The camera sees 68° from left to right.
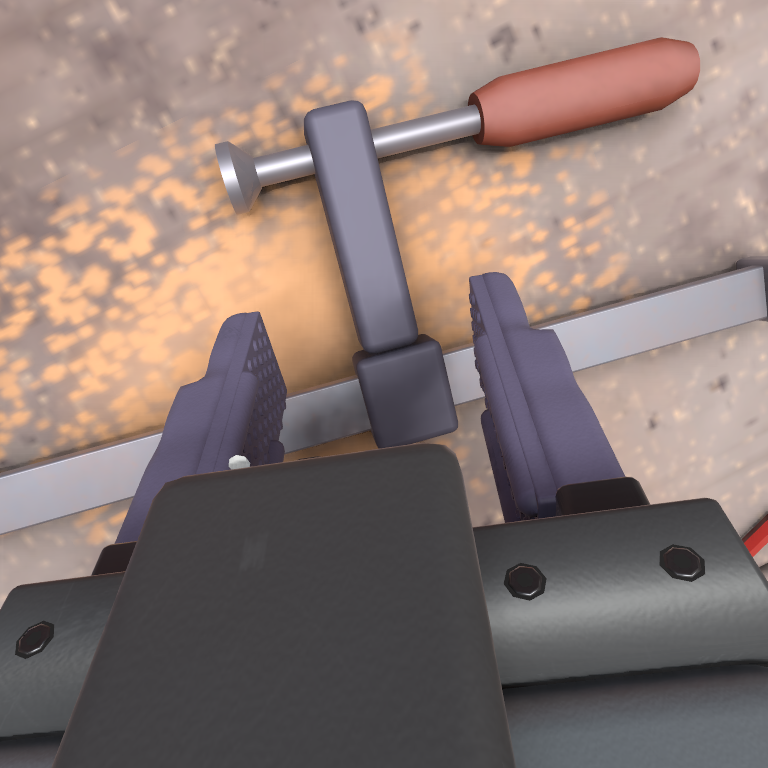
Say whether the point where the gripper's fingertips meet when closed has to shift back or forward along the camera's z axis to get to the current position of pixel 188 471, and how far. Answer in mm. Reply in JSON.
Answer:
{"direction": "back", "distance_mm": 53}

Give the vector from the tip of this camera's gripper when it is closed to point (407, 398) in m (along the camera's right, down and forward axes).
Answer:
(0.011, 0.018, 0.037)

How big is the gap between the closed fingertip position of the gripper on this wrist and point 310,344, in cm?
5.6

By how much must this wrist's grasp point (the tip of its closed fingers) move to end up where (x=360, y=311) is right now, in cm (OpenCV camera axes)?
(-0.4, -1.1, 3.0)

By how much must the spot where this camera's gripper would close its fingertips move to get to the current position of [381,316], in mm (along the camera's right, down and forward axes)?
(2, -9, 31)

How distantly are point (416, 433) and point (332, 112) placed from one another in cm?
10.6

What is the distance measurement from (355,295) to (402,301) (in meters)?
0.02

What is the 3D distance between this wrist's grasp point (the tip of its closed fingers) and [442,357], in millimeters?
44

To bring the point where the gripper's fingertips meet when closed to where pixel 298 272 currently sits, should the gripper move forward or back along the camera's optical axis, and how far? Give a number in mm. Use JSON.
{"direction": "forward", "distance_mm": 45}

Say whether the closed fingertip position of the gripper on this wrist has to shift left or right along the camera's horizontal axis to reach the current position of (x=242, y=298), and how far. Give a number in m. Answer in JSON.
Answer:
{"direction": "left", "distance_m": 0.047}

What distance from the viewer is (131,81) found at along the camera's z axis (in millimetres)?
184

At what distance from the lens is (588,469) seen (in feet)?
0.29

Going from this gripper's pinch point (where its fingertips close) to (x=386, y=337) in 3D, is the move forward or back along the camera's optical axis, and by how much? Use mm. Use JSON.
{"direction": "forward", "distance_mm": 33}

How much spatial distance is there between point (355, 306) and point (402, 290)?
0.02 m

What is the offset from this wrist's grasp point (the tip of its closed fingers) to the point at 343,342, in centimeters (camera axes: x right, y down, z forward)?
(-1.2, -0.2, 5.2)

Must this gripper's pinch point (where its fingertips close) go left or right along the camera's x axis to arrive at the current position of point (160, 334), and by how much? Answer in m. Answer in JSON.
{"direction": "left", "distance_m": 0.075}

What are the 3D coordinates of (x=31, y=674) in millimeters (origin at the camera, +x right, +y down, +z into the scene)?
(-42, 34, 68)

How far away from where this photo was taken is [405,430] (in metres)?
0.20

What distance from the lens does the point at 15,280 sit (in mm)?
191

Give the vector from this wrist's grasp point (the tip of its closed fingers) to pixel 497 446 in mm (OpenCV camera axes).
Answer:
(29, 27, -29)
